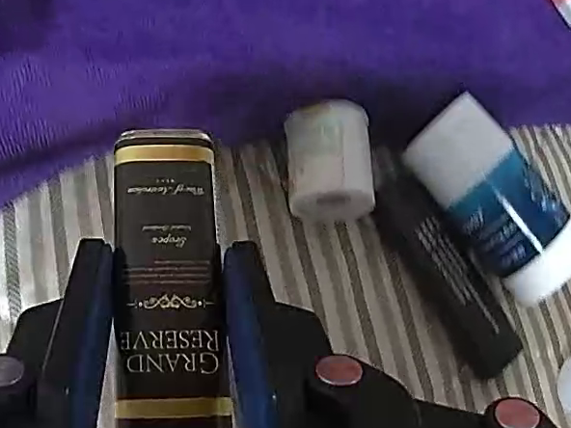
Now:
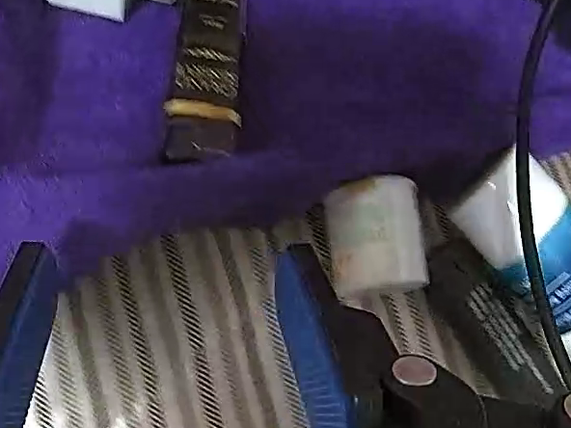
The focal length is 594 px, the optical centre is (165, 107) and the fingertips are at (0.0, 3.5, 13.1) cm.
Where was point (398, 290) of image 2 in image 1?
[348, 209]
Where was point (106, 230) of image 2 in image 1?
[89, 128]
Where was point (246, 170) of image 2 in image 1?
[220, 94]
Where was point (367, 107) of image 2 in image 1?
[336, 58]
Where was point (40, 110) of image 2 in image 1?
[44, 29]
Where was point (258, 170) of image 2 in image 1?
[230, 95]
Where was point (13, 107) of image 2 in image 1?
[22, 18]
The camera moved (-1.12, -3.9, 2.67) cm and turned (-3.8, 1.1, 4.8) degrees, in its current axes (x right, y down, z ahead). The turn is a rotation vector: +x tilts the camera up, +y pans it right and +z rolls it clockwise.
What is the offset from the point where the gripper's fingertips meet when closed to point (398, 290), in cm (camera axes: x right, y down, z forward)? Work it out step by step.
In image 1: (348, 209)
Lens distortion: too large to triangulate
Depth by eye ≈ 15.9 cm
Right of the camera ≈ 6.8 cm
Down from the camera ≈ 5.4 cm
From the fingertips = (right, down, depth) - fingertips = (6.8, 5.4, 15.9) - (0.0, 3.5, 13.1) = (6.8, 1.9, 2.8) cm
If I closed now, would that point be between the fingertips? no
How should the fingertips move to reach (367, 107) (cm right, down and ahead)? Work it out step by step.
In image 1: (336, 58)
Lens distortion: small
Without the rotation = (336, 58) rotated by (3.8, -1.1, -4.8) degrees = (319, 5)
Shift in y = 5 - 107 = -102 px
Pixels from centre = 5 - 107 = -102 px
Depth = (focal length · move down - pixels from centre · move ahead) / shift = (594 · (-3.9) - (-102) · 2.67) / (-102) = (-2316.6 - (-272.34)) / (-102) = -2044.26 / (-102) = 20.0 cm
Right of the camera ≈ 7.1 cm
Down from the camera ≈ 0.0 cm
From the fingertips = (right, down, depth) - fingertips = (7.1, 0.0, 20.0) - (0.0, 3.5, 13.1) = (7.1, -3.5, 6.9) cm
If I closed now, would that point be between the fingertips? no
